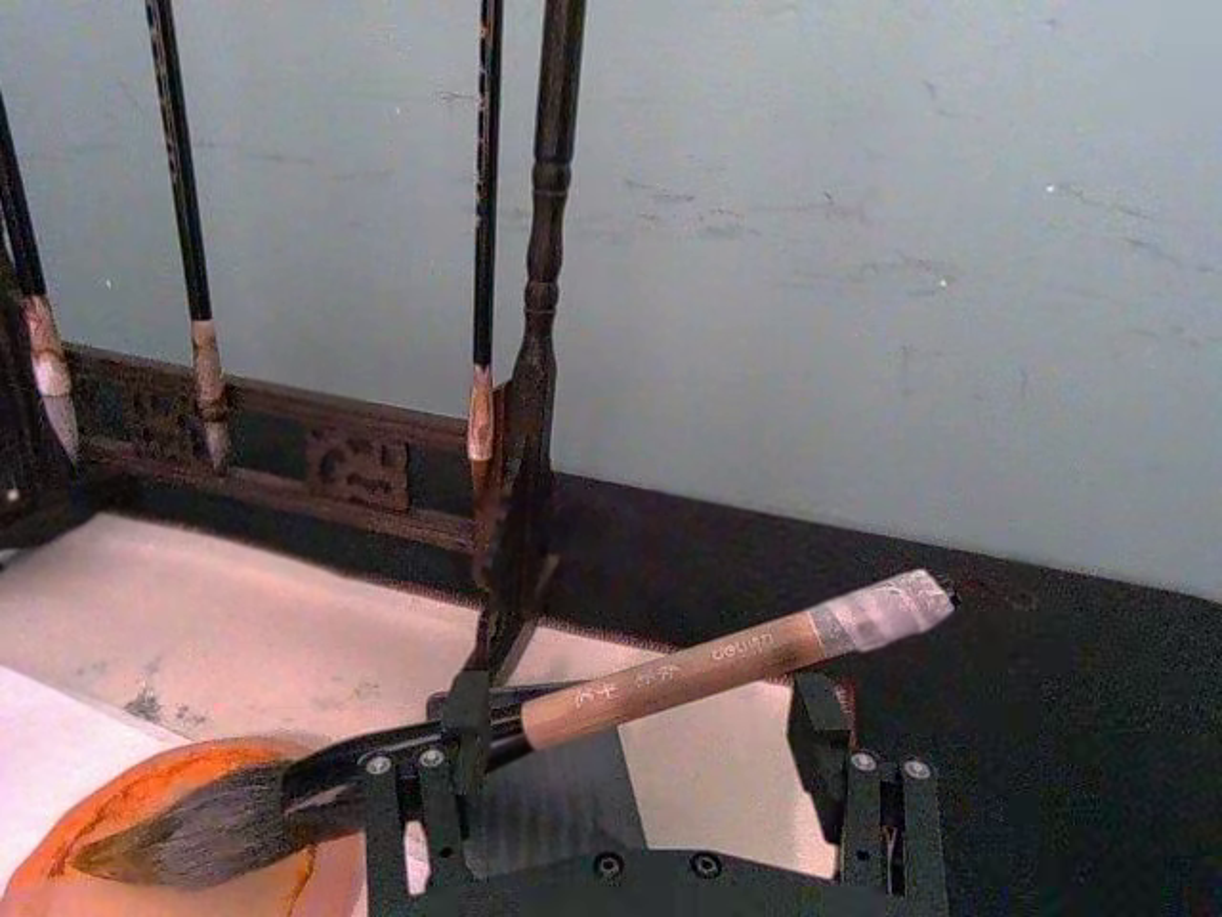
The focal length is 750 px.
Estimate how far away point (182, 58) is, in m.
0.445
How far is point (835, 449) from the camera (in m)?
0.448
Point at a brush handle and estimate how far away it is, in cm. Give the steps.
Location: (867, 619)
Edges: (525, 734), (945, 592)
Size in pixels = sqrt((945 - 525)^2 + (734 - 592)^2) = 443 px
Actual size ≈ 11.4 cm
Depth = focal length * actual size / size in pixels = 750 * 11.4 / 443 = 19.3 cm
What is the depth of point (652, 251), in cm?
42.5
